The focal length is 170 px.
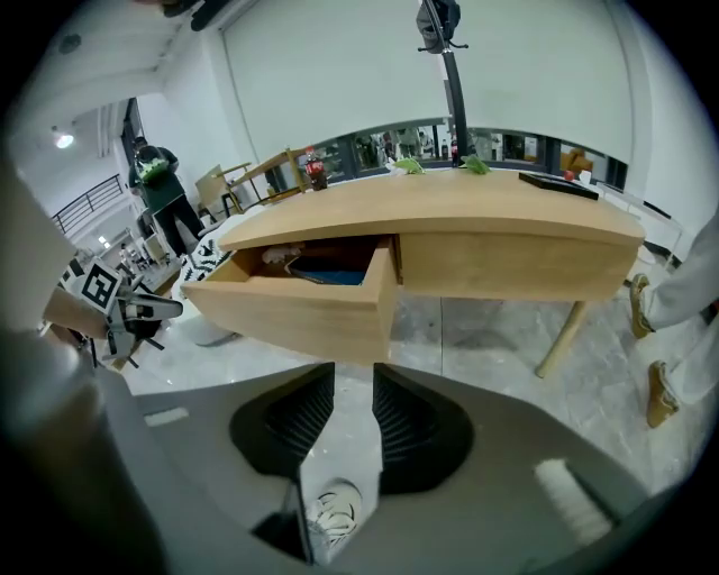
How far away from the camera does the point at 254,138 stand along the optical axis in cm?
119.8

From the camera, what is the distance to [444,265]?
0.185m

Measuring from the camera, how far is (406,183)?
0.314 m

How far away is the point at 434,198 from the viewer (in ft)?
0.629

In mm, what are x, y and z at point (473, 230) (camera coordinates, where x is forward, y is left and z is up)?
(134, -108, 43)

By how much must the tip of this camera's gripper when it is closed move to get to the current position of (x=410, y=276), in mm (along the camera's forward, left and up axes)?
(108, -78, 55)

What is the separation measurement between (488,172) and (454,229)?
15.06 inches

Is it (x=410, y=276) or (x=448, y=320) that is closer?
(x=410, y=276)

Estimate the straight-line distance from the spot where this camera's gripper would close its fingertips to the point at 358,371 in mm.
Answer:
417

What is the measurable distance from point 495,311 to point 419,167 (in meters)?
0.536

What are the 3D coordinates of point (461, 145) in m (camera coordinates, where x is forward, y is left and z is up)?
(0.550, -0.453, 0.569)

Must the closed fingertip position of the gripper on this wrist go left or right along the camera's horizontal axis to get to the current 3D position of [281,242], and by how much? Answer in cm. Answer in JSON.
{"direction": "left", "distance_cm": 9.4}

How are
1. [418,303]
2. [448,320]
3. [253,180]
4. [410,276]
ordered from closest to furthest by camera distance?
1. [410,276]
2. [448,320]
3. [418,303]
4. [253,180]

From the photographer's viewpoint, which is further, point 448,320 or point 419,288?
point 448,320

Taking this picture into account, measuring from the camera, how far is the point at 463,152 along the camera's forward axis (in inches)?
22.06

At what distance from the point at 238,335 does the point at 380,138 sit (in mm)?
1594

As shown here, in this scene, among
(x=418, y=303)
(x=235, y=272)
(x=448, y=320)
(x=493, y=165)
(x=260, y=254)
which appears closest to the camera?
(x=235, y=272)

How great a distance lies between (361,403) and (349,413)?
3.9 centimetres

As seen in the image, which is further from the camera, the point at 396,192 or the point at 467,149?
the point at 467,149

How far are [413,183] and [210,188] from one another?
226.3 cm

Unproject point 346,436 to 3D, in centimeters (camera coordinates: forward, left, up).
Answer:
(32.9, 2.2, -38.9)

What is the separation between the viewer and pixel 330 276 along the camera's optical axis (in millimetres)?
247

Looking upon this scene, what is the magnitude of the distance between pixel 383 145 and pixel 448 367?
4.890 ft

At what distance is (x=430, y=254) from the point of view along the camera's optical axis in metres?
0.182

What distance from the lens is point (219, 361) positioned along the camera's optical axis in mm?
575

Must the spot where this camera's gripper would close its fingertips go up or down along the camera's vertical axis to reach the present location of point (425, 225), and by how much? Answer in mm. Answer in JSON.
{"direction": "up", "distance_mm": 102}

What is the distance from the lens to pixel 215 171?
4.323 feet
